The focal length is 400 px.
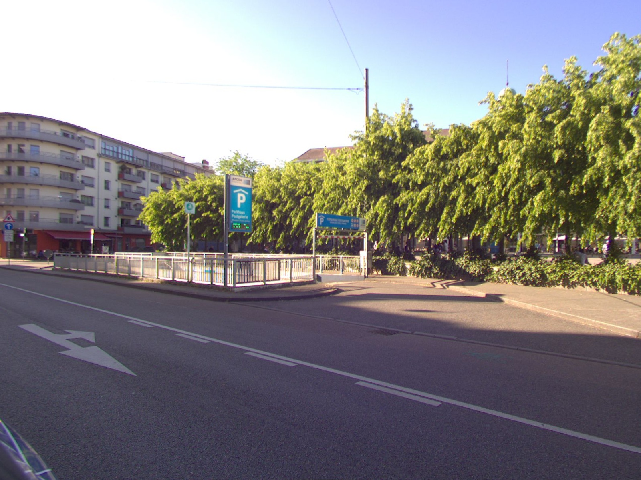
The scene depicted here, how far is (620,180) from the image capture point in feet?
38.5

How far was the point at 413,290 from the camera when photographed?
560 inches

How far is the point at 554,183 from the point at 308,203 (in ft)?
52.0

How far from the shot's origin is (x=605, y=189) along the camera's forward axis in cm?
1181

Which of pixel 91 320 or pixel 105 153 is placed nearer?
pixel 91 320

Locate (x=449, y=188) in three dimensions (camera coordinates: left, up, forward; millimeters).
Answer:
(-5469, 2133, 16742)

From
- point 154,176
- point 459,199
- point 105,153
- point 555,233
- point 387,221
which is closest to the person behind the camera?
point 555,233

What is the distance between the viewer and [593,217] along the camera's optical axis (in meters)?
12.4

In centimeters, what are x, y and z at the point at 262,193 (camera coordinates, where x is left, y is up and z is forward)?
(412, 328, 2877)

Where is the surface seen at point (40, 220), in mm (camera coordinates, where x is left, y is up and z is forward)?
(36706, 2510, 53110)

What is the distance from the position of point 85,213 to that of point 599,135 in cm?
6386

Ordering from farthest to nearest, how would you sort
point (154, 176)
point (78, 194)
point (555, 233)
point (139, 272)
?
point (154, 176)
point (78, 194)
point (139, 272)
point (555, 233)

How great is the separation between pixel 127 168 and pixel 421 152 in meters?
61.6

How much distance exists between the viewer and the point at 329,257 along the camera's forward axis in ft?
81.1

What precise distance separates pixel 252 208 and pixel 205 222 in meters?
19.6

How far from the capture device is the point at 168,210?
118ft

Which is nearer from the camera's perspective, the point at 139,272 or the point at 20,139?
the point at 139,272

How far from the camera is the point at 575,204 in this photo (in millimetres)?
12582

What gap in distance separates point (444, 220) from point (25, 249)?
213 ft

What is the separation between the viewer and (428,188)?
653 inches

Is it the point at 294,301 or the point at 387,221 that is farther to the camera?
the point at 387,221

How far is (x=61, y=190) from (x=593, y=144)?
61952mm

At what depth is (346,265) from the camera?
2398 centimetres
